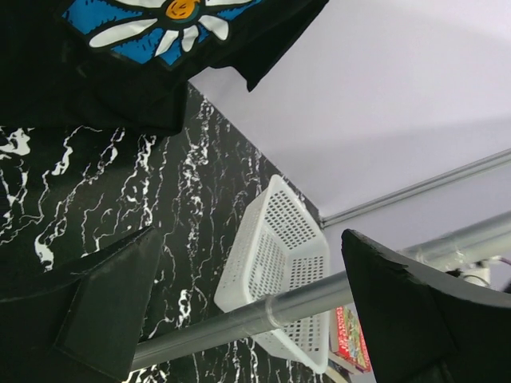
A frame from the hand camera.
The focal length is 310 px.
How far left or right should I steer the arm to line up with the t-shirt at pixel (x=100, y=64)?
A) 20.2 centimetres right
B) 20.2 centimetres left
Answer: B)
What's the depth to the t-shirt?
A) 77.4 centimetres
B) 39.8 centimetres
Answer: B)
